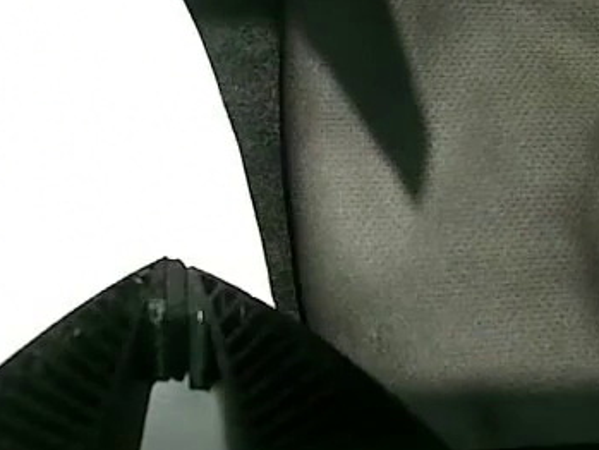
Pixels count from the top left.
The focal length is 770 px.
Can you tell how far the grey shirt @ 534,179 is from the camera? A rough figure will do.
~17 cm.

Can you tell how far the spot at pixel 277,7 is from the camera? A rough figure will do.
~18 cm.

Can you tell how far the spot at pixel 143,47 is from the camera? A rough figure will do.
~17 cm.

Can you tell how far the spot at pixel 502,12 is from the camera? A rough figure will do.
~17 cm.

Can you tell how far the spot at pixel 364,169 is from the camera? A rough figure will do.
~16 cm.

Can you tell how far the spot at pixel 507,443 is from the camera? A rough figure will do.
~17 cm.

